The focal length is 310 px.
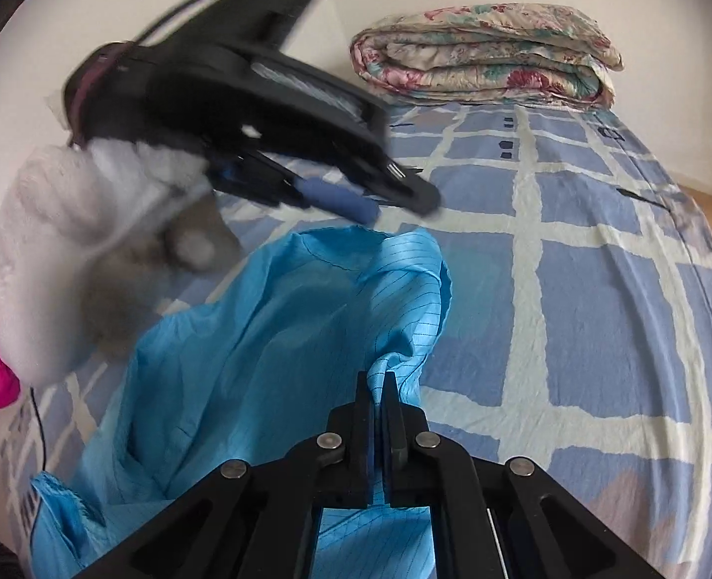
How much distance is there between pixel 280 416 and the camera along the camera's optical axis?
6.59 inches

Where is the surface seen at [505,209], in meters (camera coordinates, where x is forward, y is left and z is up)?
(0.288, -0.156, 0.085)

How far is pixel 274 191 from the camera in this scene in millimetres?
161

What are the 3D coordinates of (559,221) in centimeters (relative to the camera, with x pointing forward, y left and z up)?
(25.4, -20.3, 7.1)

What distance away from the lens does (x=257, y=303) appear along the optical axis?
24.2cm

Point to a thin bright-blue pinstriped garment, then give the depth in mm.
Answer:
[248, 351], 213 mm

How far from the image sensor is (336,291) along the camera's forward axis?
239 millimetres

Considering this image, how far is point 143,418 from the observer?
0.598 feet

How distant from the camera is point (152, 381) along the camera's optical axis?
0.689 ft

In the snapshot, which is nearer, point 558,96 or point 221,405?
point 221,405

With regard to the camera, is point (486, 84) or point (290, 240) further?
point (486, 84)

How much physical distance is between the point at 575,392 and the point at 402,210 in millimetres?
253

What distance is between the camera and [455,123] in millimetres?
540

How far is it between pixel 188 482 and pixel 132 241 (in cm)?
15.4

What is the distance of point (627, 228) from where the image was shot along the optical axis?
219 mm

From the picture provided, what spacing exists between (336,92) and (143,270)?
84mm

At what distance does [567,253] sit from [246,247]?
35.7cm

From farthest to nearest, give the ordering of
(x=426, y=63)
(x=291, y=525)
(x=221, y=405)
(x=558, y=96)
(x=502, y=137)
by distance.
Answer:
(x=426, y=63) → (x=558, y=96) → (x=502, y=137) → (x=221, y=405) → (x=291, y=525)
